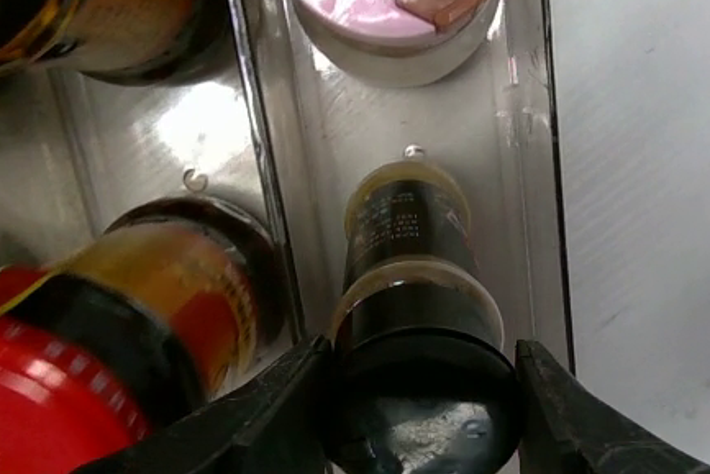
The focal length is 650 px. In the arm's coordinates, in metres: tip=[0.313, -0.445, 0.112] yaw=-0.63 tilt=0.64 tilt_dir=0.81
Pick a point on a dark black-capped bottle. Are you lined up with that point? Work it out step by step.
Dark black-capped bottle: pixel (420, 422)
Going straight down, the gripper lands at: (425, 352)
Offset right in the picture ≈ -0.002 m
Offset up in the picture ≈ -0.002 m
Picture right, in the arm's axes = (cos(yaw), sin(yaw)) = (cos(-0.63), sin(-0.63)) = (0.808, -0.589)
Picture up, in the arm's axes = (-sin(yaw), cos(yaw)) = (0.589, 0.808)
Move = offset right * picture right + offset up * picture up = -0.002 * (0.808, -0.589) + (-0.002) * (0.589, 0.808) = (-0.003, 0.000) m
Goal = tip + move = (0.313, -0.445) + (-0.003, 0.000) = (0.310, -0.445) m
Distance to move = sqrt((-0.003)^2 + 0.000^2) = 0.003 m
Lined up (within 0.02 m)? 0.003 < 0.02, so yes
